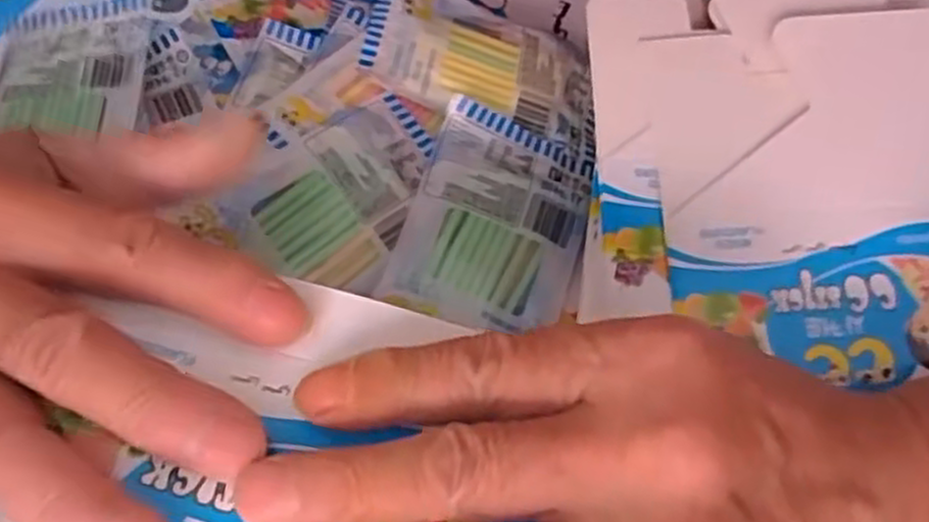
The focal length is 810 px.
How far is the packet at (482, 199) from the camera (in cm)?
29.9
